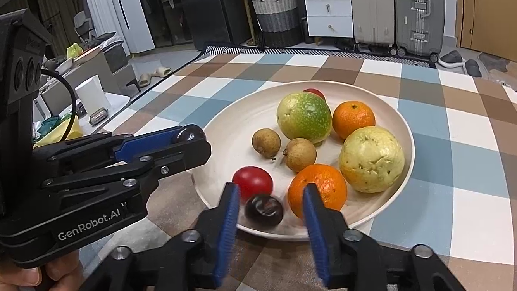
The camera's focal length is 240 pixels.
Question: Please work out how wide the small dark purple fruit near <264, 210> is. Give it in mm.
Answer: About 26 mm.

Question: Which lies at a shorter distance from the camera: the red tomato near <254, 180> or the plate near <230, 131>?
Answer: Looks like the red tomato.

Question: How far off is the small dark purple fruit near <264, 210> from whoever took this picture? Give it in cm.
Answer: The camera is 15.0 cm from the small dark purple fruit near <264, 210>.

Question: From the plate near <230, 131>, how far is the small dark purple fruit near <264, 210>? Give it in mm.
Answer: I get 125 mm.

